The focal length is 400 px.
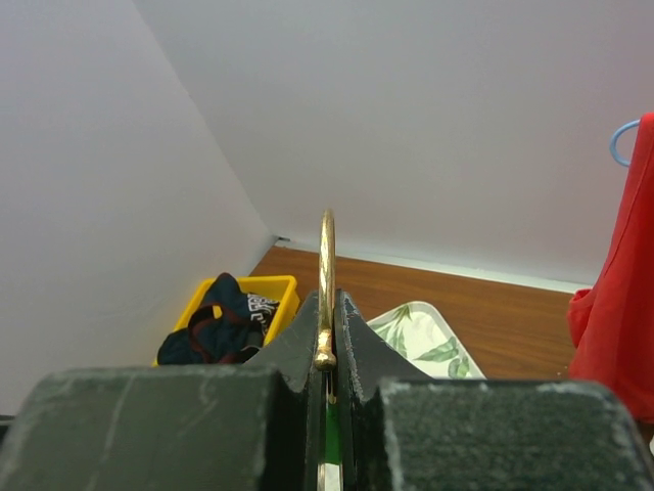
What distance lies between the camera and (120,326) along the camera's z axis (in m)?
0.757

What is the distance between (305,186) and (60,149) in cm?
43.4

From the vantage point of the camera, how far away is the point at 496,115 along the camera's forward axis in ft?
1.771

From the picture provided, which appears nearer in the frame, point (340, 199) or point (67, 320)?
point (67, 320)

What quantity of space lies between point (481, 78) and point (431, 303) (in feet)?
1.247

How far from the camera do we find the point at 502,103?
1.722ft

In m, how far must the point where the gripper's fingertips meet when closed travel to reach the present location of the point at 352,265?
0.721

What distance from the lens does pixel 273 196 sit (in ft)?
3.057

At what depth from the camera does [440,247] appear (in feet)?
2.559

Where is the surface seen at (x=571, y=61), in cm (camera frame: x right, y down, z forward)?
(27.0, -21.6, 45.2)

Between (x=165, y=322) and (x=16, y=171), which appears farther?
(x=165, y=322)

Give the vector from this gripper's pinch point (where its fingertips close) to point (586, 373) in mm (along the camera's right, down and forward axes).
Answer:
(275, 115, 284)

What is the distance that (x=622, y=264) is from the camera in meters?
0.329

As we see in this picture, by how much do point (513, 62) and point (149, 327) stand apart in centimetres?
77.6

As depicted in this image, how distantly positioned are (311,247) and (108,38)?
56.6cm

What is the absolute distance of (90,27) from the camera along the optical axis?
25.68 inches

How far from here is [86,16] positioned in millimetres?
645

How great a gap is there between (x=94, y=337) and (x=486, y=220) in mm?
724

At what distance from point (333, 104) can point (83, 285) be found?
531mm

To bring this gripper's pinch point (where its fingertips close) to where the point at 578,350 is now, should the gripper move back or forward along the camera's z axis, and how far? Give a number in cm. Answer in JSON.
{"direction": "forward", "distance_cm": 29.0}

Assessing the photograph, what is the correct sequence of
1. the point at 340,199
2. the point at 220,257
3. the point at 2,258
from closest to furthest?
the point at 2,258
the point at 340,199
the point at 220,257

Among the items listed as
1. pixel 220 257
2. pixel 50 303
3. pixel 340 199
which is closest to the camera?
pixel 50 303

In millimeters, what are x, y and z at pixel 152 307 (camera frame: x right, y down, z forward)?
(-369, 113, 810)

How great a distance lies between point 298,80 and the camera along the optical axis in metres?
0.658

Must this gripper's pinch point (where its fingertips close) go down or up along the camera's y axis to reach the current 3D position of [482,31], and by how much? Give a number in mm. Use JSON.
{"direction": "up", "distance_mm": 280}

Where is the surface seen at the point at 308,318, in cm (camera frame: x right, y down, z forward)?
(-0.8, 1.9, 11.2)
